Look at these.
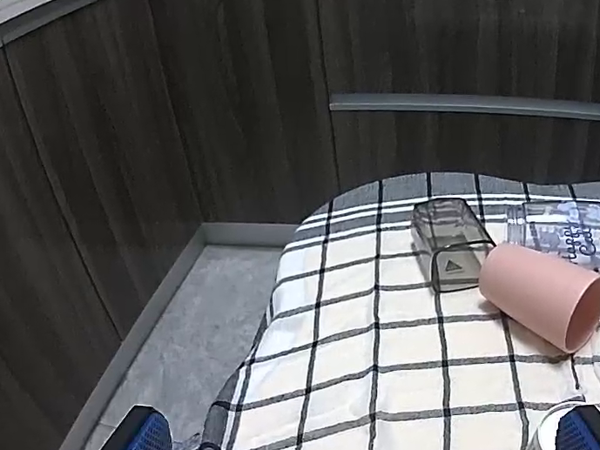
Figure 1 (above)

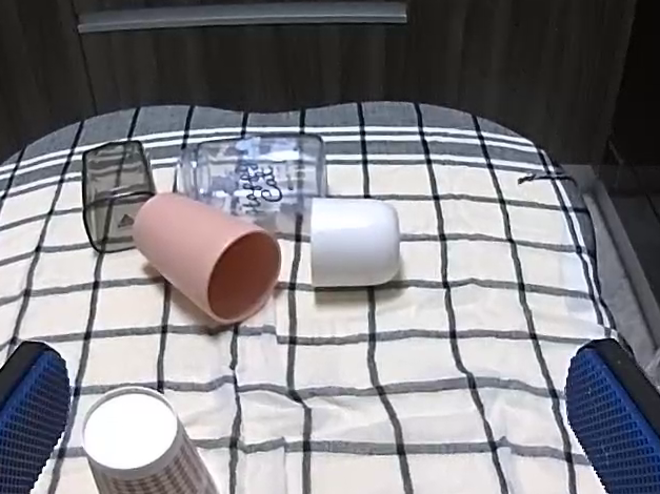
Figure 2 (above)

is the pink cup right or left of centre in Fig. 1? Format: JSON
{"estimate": "right"}
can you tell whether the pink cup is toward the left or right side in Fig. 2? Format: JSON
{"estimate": "left"}
